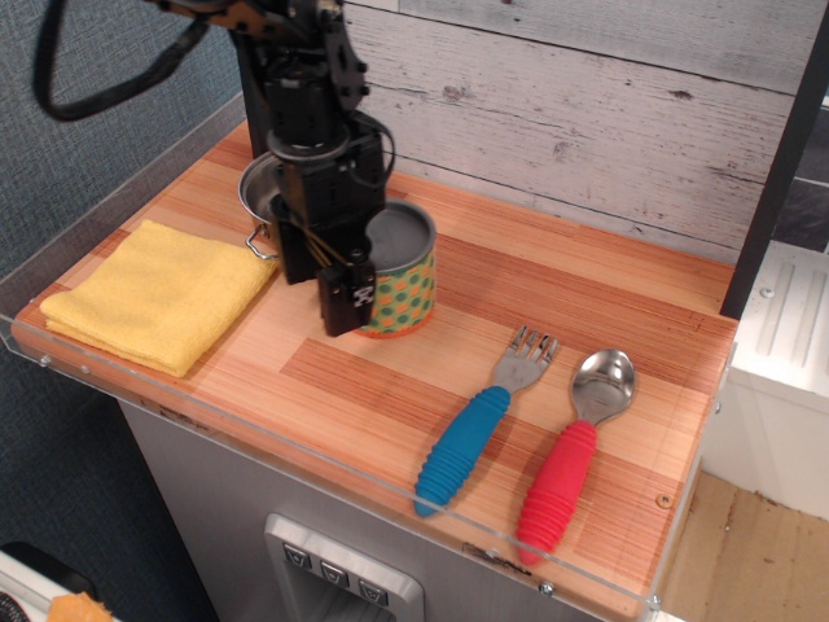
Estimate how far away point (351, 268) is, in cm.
39.9
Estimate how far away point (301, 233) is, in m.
0.451
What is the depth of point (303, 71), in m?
0.368
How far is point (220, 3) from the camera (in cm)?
27.7
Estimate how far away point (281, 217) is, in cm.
44.9
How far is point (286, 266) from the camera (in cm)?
47.4
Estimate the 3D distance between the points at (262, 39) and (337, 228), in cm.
10.3
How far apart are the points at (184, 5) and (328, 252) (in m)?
0.168
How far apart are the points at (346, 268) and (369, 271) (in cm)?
1.5
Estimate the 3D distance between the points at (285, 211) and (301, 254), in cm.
3.1
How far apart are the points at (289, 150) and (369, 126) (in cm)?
4.5
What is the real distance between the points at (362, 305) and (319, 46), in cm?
14.5
